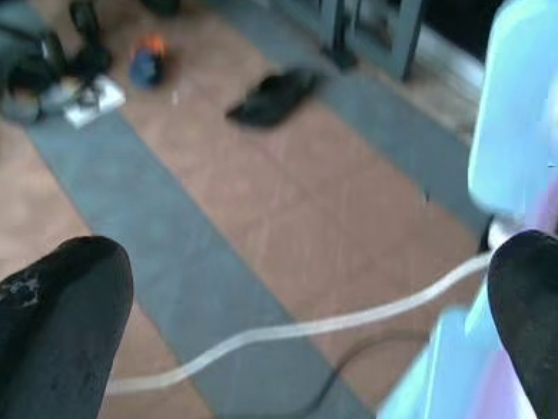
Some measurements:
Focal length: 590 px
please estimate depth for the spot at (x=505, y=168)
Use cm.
The camera is 45.2 centimetres from the spot at (x=505, y=168).
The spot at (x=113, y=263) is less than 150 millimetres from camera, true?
Yep.
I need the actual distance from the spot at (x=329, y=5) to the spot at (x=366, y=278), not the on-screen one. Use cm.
Just about 65.6 centimetres.
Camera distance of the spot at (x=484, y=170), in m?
About 0.462 metres from the camera.
